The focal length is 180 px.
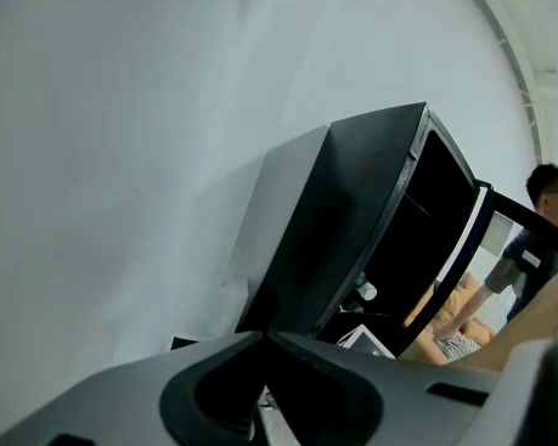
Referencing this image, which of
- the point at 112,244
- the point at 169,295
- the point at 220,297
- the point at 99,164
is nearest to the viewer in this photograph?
the point at 99,164

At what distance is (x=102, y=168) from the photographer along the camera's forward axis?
1.134 feet

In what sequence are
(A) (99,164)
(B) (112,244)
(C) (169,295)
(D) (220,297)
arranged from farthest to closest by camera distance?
(D) (220,297), (C) (169,295), (B) (112,244), (A) (99,164)

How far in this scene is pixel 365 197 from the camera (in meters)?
0.379

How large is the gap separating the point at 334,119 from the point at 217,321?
859 millimetres

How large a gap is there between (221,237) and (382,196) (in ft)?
1.441

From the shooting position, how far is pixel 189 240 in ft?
1.695

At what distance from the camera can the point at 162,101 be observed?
0.366 meters

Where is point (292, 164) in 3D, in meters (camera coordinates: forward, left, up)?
(0.614, -0.046, 0.197)

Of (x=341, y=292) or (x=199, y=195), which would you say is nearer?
(x=341, y=292)

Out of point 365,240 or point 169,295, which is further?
point 169,295

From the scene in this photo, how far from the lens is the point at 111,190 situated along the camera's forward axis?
369mm

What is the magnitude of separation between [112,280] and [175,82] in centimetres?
59.6

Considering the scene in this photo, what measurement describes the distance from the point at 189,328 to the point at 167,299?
19.4cm

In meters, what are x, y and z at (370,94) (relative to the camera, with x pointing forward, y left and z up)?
(0.596, -0.345, 0.488)

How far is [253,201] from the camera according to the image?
618mm

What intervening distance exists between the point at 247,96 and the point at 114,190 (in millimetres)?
431

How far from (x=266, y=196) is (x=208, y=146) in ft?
0.821

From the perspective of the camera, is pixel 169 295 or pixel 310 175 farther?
pixel 310 175

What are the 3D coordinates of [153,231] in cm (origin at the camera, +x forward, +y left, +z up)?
(44.6, 34.8, -1.8)

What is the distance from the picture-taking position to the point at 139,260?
0.448m

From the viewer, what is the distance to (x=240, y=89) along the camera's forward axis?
1.439 feet

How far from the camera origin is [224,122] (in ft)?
1.484
